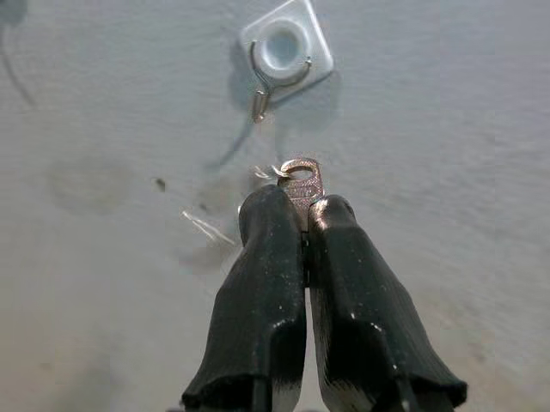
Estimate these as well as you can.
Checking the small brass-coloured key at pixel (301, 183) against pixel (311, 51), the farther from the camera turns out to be pixel (311, 51).
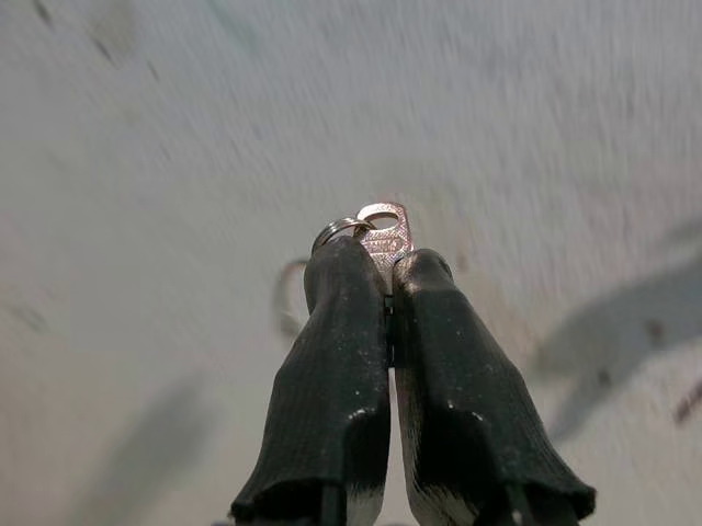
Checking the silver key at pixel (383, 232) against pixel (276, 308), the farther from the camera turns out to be pixel (276, 308).
